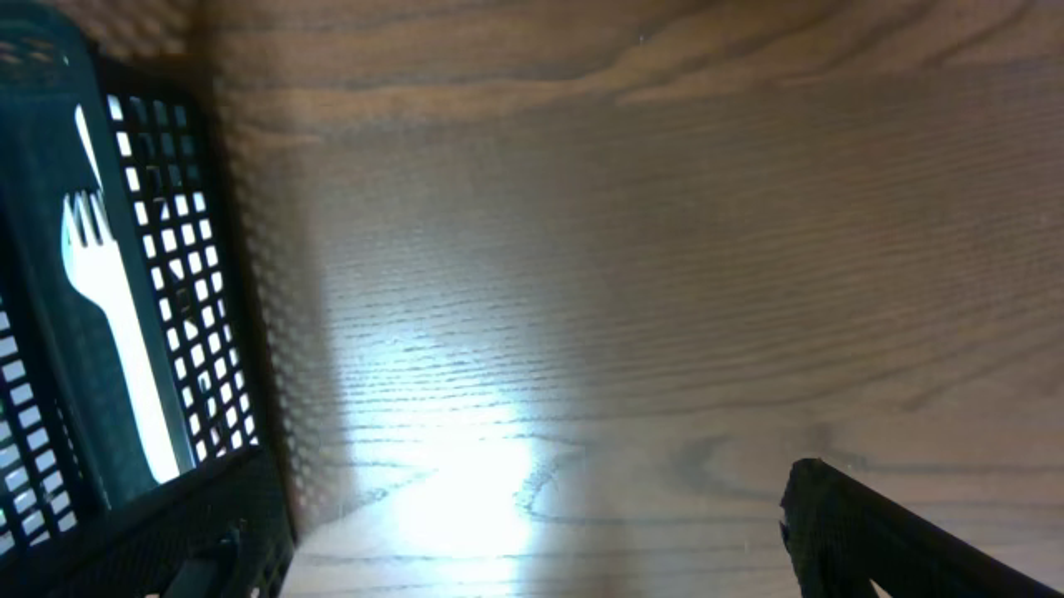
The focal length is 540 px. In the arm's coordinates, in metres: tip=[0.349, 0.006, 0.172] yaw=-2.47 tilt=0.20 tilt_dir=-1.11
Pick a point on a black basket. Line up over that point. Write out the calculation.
Black basket: pixel (78, 487)
Spot straight below the gripper: (513, 283)
Offset right in the picture ≈ -0.230 m
Offset up in the picture ≈ -0.107 m
Picture right, in the arm's axes = (cos(yaw), sin(yaw)) = (cos(-2.47), sin(-2.47)) = (-0.783, -0.622)
Picture up, in the arm's axes = (-sin(yaw), cos(yaw)) = (0.622, -0.783)
Move = offset right * picture right + offset up * picture up = -0.230 * (-0.783, -0.622) + (-0.107) * (0.622, -0.783) = (0.114, 0.227) m
New position = tip + move = (0.349, 0.006) + (0.114, 0.227) = (0.463, 0.233) m
Length of the move = sqrt(0.114^2 + 0.227^2) = 0.254 m
Lined up already (within 0.02 m)? 0.254 >= 0.02, so no
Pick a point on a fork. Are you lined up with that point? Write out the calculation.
Fork: pixel (93, 266)
Spot straight below the gripper: (513, 283)
Offset right in the picture ≈ -0.201 m
Offset up in the picture ≈ 0.011 m
Picture right, in the arm's axes = (cos(yaw), sin(yaw)) = (cos(-2.47), sin(-2.47)) = (-0.783, -0.622)
Picture up, in the arm's axes = (-sin(yaw), cos(yaw)) = (0.622, -0.783)
Move = offset right * picture right + offset up * picture up = -0.201 * (-0.783, -0.622) + 0.011 * (0.622, -0.783) = (0.164, 0.116) m
New position = tip + move = (0.349, 0.006) + (0.164, 0.116) = (0.513, 0.122) m
Length of the move = sqrt(0.164^2 + 0.116^2) = 0.201 m
Lined up (within 0.02 m)? 0.201 >= 0.02, so no
